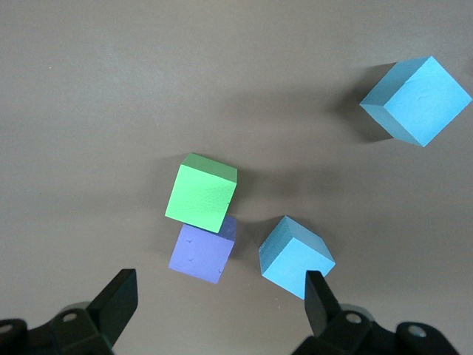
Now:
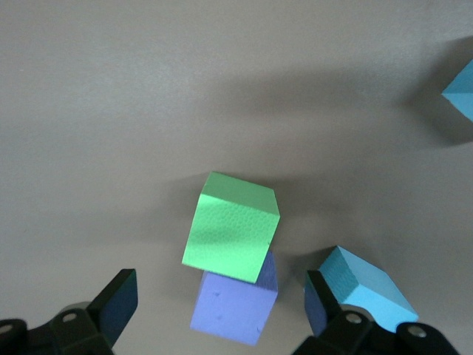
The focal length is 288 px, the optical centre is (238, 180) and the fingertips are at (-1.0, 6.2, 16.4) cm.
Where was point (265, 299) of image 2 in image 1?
[225, 246]
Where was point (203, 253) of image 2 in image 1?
[181, 208]
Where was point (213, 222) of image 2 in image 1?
[189, 185]
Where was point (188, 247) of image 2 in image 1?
[170, 203]
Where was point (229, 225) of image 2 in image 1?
[200, 188]
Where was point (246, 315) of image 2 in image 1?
[211, 258]
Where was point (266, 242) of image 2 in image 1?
[226, 202]
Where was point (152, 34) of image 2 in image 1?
[151, 47]
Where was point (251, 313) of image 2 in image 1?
[214, 257]
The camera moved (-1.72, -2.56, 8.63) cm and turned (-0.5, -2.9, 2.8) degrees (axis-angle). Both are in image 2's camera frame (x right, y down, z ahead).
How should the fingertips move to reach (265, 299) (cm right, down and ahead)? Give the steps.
Same point in image 1: (225, 246)
Lens distortion: small
With the camera's turn undone = (225, 246) rotated by (0.5, 2.9, -2.8) degrees = (243, 244)
Disparity in y = 244 - 299 = -55 px
Pixels from centre = 244 - 180 = 64 px
Depth = (focal length * move down - pixels from centre * move ahead) / disparity = (288 * (-2.56) - 64 * 8.63) / (-55) = (-737.28 - 552.32) / (-55) = -1289.6 / (-55) = 23.4 cm
Right of the camera = (x - centre x) * depth / focal length = (265 - 238) * 23.4 / 288 = 2.2 cm
Down from the camera = (y - centre y) * depth / focal length = (299 - 180) * 23.4 / 288 = 9.7 cm
From the fingertips = (right, down, depth) - fingertips = (2.2, 9.7, 23.4) - (-1.0, 6.2, 16.4) = (3.2, 3.5, 7.0) cm
Is that point where the fingertips would close? no
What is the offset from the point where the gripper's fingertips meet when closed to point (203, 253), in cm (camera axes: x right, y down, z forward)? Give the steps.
Same point in image 1: (181, 208)
Lens distortion: small
With the camera's turn undone = (181, 208) rotated by (0.5, 2.9, -2.8) degrees = (197, 208)
Disparity in y = 208 - 253 = -45 px
Pixels from centre = 208 - 180 = 28 px
Depth = (focal length * move down - pixels from centre * move ahead) / disparity = (288 * (-2.56) - 28 * 8.63) / (-45) = (-737.28 - 241.64) / (-45) = -978.92 / (-45) = 21.8 cm
Right of the camera = (x - centre x) * depth / focal length = (203 - 238) * 21.8 / 288 = -2.6 cm
Down from the camera = (y - centre y) * depth / focal length = (253 - 180) * 21.8 / 288 = 5.5 cm
From the fingertips = (right, down, depth) - fingertips = (-2.6, 5.5, 21.8) - (-1.0, 6.2, 16.4) = (-1.6, -0.7, 5.4) cm
Is that point where the fingertips would close? no
